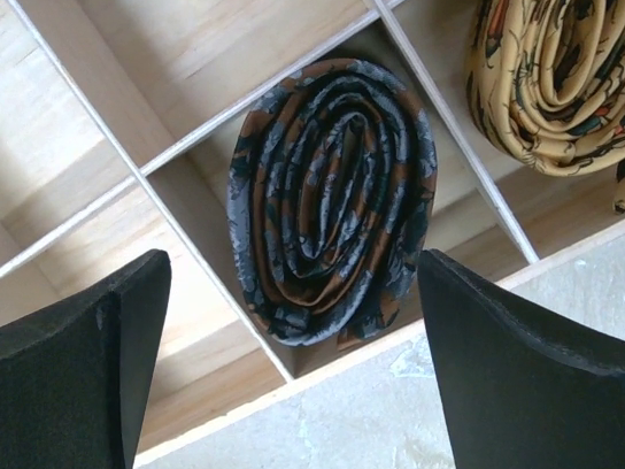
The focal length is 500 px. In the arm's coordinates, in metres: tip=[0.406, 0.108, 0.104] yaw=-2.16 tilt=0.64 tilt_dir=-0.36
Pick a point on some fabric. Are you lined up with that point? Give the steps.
Fabric: at (331, 173)
Going straight down, the gripper lands at: (312, 221)
Error right in the picture ≈ 0.007 m
Error up in the picture ≈ 0.018 m
Picture right, in the arm's axes = (cos(yaw), sin(yaw)) = (cos(-2.16), sin(-2.16)) = (-0.556, -0.831)
Picture up, in the arm's axes = (-sin(yaw), cos(yaw)) = (0.831, -0.556)
Move = error right × picture right + error up × picture up = 0.007 × (-0.556, -0.831) + 0.018 × (0.831, -0.556) = (0.011, -0.016) m
Goal = tip + move = (0.406, 0.108) + (0.011, -0.016) = (0.417, 0.092) m
Distance to move = √(0.011² + (-0.016)²) = 0.019 m
Lined up (within 0.02 m)? 0.019 < 0.02, so yes
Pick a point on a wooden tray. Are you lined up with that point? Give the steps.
Wooden tray: at (64, 25)
Going straight down, the gripper lands at: (312, 221)
Error right in the picture ≈ -0.105 m
Error up in the picture ≈ 0.072 m
Picture right, in the arm's axes = (cos(yaw), sin(yaw)) = (cos(-2.16), sin(-2.16)) = (-0.556, -0.831)
Picture up, in the arm's axes = (-sin(yaw), cos(yaw)) = (0.831, -0.556)
Move = error right × picture right + error up × picture up = -0.105 × (-0.556, -0.831) + 0.072 × (0.831, -0.556) = (0.118, 0.047) m
Goal = tip + move = (0.406, 0.108) + (0.118, 0.047) = (0.524, 0.155) m
Distance to move = √(0.118² + 0.047²) = 0.127 m
Lined up (within 0.02 m)? 0.127 ≥ 0.02, so no
